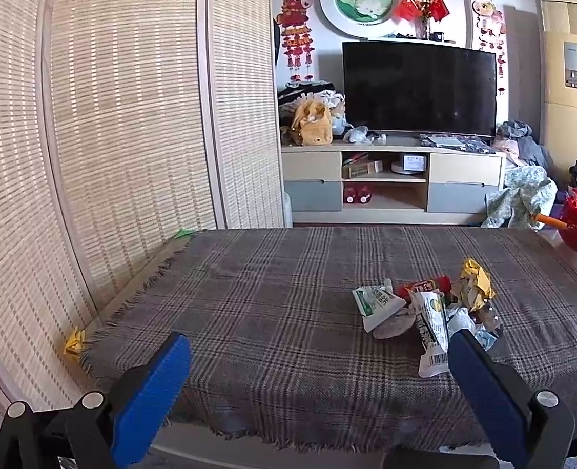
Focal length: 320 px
Estimate how far from the lens the surface at (x=401, y=437) is.
0.370 m.
How far off is the surface at (x=415, y=99) from whoever took this picture?
1.840 m.
what depth is the surface at (x=511, y=393) at
0.063 m.
Estimate how far the surface at (x=185, y=33) lies from the surface at (x=368, y=459) in the physical scene.
1.139 m.
How much farther than the surface at (x=442, y=429) is the surface at (x=368, y=459) from the camera?
0.136 m.
Distance of the surface at (x=185, y=33) from the lens?
0.739 m.
What distance separates the surface at (x=523, y=170) from the camera?
1.531 m.
